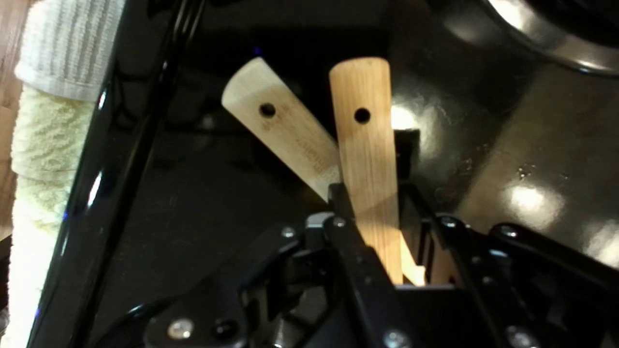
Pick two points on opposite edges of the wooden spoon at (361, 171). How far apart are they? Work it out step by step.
True size ≈ 2.5 cm
Opposite edges: (342, 173), (396, 169)
Apparent size = √((396 - 342)² + (173 - 169)²) = 54 px
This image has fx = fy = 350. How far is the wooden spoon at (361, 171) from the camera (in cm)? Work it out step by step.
Depth = focal length · true size / apparent size = 350 · 2.5 / 54 = 16.2 cm
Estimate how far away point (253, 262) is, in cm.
10.4
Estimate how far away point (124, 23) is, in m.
0.153
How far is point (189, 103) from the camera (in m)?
0.169
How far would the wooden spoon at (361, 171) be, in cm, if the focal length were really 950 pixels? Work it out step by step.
Depth = focal length · true size / apparent size = 950 · 2.5 / 54 = 44.0 cm
